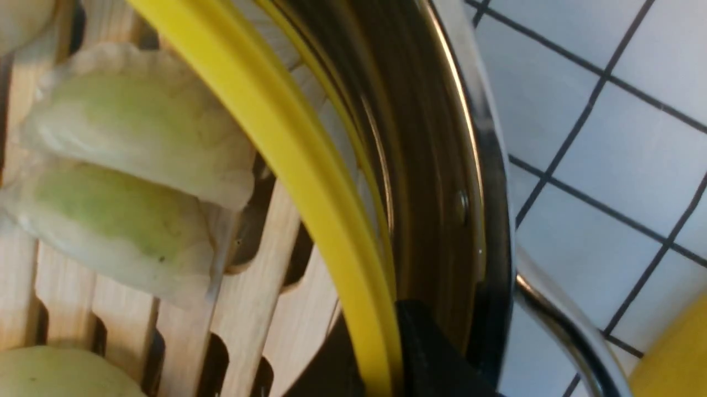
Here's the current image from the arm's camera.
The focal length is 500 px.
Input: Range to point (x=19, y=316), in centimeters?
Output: 14.1 cm
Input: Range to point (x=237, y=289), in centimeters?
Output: 13.2 cm
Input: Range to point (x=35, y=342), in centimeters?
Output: 14.6 cm
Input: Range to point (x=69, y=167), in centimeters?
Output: 11.5 cm
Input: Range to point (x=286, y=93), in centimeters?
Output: 6.7 cm
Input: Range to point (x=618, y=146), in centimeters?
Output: 17.5 cm
